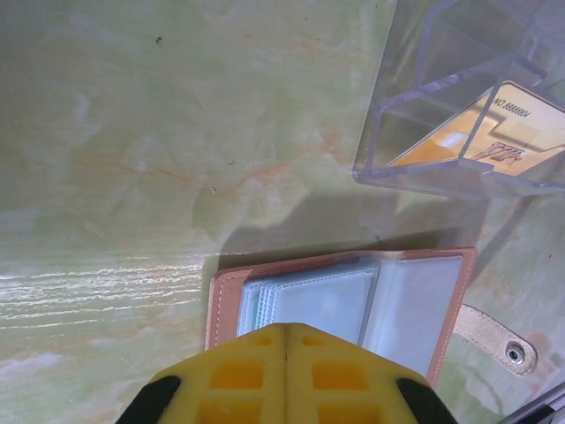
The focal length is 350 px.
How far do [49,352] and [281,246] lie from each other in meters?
0.09

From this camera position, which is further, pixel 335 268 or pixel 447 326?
pixel 447 326

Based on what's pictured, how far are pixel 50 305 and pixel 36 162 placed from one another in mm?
45

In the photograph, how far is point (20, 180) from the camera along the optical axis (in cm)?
9.4

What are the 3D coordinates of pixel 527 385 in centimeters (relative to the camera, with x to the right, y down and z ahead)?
(27.2, 19.3, 38.2)

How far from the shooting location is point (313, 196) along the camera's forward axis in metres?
0.15

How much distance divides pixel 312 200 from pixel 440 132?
0.186 ft

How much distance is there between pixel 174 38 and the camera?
102 millimetres

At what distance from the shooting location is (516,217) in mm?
244

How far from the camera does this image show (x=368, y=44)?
0.448 ft

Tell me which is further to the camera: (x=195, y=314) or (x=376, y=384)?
(x=195, y=314)

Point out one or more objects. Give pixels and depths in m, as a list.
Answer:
- snap (515, 354): 0.198 m

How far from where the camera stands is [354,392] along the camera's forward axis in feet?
0.20

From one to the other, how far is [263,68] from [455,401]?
31.7cm

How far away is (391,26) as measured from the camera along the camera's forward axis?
5.47 inches

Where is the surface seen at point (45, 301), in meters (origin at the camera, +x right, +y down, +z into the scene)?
(-0.074, 0.028, 0.107)

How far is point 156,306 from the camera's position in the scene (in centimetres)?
12.6

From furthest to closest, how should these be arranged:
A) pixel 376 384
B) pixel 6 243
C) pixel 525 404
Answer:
pixel 525 404 > pixel 6 243 > pixel 376 384
